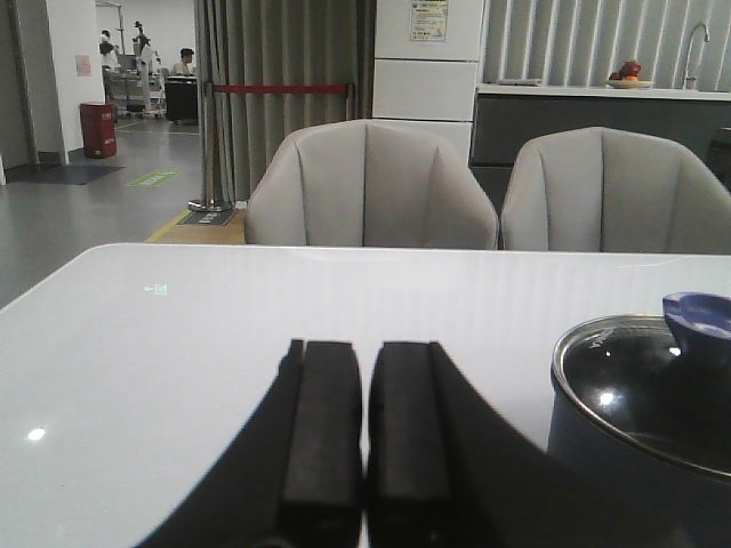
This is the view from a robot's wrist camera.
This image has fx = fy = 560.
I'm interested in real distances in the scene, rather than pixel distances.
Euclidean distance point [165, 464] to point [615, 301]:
56 cm
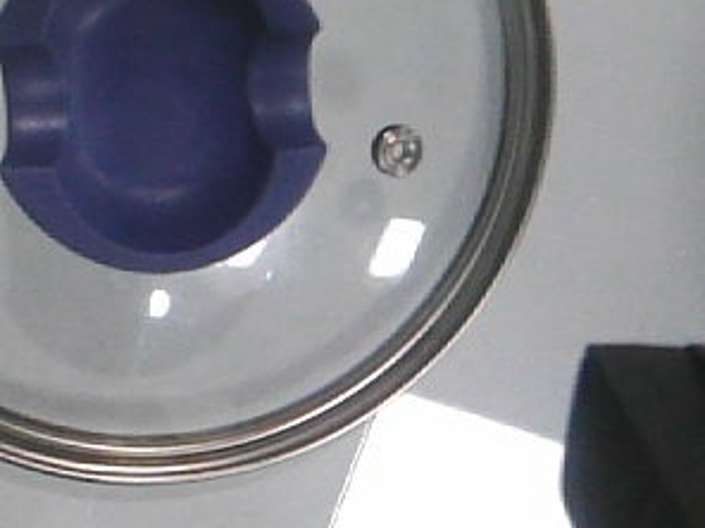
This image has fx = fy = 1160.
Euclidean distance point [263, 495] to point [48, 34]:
13 cm
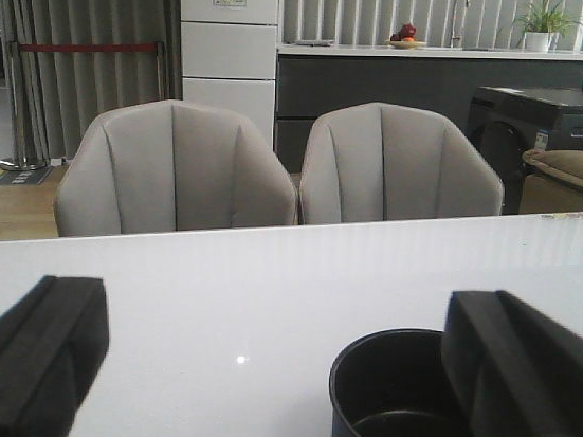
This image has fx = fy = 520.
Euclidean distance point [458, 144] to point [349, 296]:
69 cm
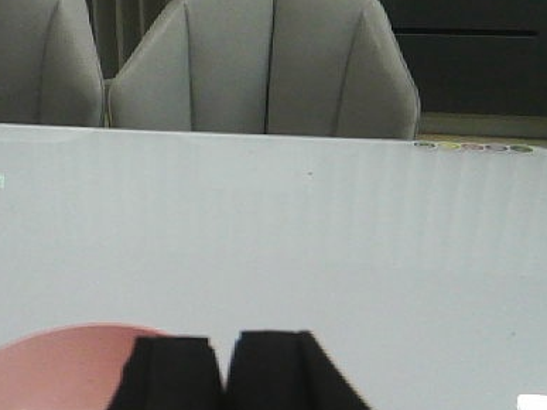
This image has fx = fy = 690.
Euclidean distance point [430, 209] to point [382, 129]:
39 cm
